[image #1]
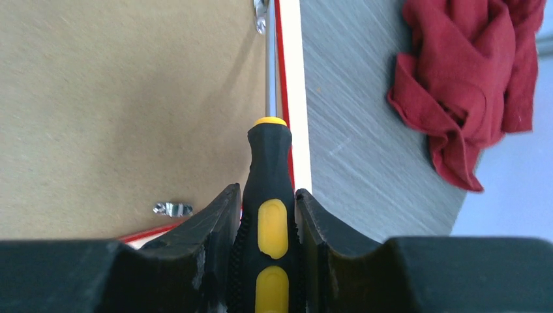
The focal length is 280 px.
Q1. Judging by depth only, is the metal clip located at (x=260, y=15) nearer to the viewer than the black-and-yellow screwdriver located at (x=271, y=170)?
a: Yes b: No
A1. b

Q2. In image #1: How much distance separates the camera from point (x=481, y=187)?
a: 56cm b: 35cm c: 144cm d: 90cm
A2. b

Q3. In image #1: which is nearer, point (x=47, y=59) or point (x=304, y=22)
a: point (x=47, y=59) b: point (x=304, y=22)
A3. a

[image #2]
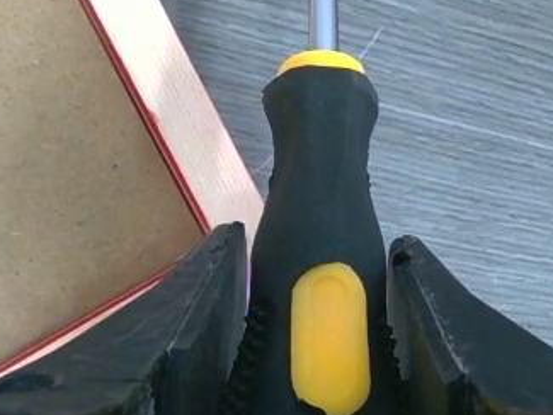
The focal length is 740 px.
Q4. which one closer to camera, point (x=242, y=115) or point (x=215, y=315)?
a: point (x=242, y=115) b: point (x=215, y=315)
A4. b

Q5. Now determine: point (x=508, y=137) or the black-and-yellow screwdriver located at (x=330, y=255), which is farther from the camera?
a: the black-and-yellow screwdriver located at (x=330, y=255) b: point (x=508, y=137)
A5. b

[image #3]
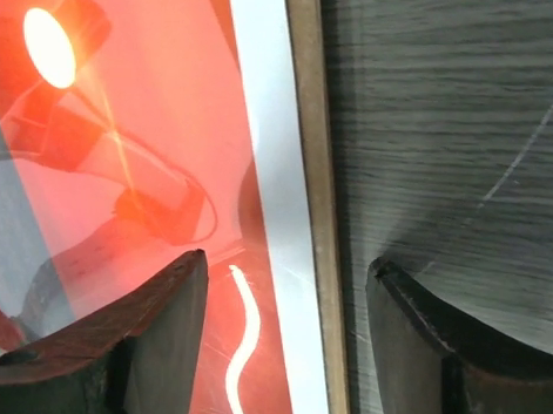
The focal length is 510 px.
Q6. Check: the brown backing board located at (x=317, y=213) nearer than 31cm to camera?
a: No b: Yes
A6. b

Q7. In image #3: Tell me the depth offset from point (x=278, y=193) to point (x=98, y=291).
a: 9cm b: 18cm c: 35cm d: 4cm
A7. a

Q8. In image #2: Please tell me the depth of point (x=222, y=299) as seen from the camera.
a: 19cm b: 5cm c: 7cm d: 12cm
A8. d

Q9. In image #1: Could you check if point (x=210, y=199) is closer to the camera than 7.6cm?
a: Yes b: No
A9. b

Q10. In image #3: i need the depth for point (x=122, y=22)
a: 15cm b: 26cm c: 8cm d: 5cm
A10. a

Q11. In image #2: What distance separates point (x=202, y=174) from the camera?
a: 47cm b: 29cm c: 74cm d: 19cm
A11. d

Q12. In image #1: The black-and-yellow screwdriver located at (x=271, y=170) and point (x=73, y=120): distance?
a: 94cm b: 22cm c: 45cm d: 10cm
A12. d

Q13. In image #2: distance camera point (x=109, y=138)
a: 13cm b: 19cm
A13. b

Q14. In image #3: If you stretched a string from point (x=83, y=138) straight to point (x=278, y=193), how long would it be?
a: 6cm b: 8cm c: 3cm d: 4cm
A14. b

